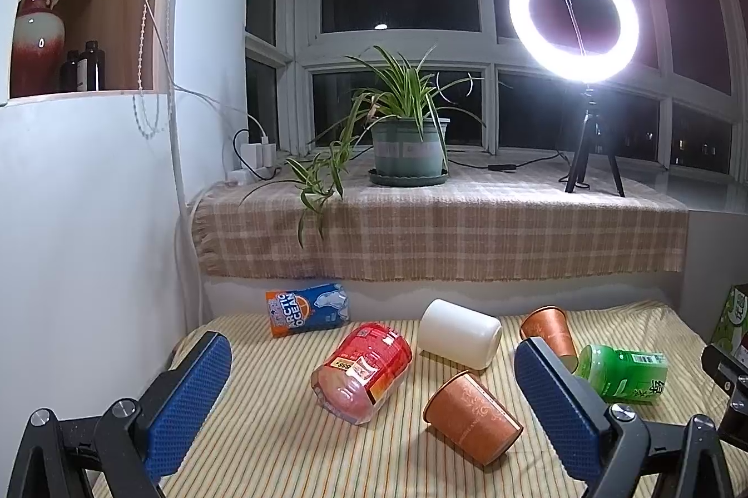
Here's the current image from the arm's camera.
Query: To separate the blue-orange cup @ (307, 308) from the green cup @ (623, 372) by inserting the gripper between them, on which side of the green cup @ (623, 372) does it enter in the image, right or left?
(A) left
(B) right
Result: (A) left
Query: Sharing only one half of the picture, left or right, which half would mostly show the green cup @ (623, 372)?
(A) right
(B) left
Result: (A) right
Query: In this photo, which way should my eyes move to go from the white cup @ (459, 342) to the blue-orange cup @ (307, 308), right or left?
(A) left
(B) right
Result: (A) left
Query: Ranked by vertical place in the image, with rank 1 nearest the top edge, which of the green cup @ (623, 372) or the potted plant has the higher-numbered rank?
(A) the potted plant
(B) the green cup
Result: (B) the green cup
